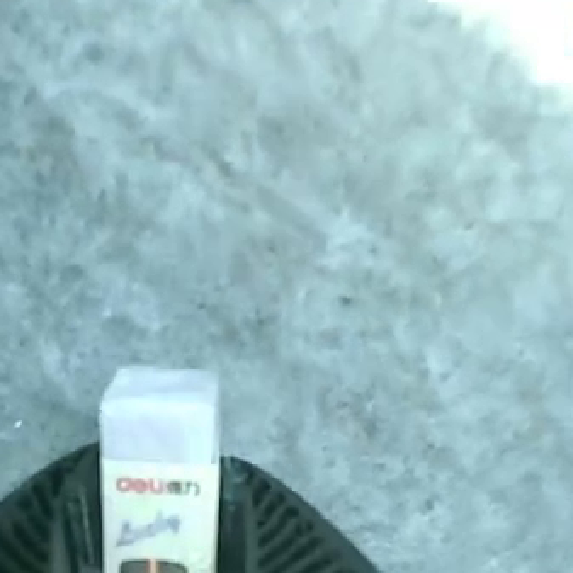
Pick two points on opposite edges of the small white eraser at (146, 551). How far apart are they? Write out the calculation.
Physical span: about 1.7 cm
Endpoints: (102, 551), (216, 551)
Span in pixels = 216 - 102 = 114 px
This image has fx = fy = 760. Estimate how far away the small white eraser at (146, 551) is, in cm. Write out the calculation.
Distance from the camera = focal length * physical span / span in pixels = 760 * 1.7 / 114 = 11.3 cm
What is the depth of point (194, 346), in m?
0.130
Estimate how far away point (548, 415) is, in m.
0.136
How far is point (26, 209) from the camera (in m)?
0.124
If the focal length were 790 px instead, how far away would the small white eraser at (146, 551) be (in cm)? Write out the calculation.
Distance from the camera = focal length * physical span / span in pixels = 790 * 1.7 / 114 = 11.8 cm
